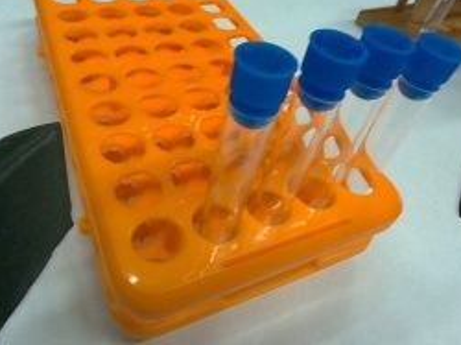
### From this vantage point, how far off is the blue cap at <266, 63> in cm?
approximately 10.4 cm

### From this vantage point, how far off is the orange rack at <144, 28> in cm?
approximately 24.1 cm

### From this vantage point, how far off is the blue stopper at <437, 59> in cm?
approximately 12.8 cm

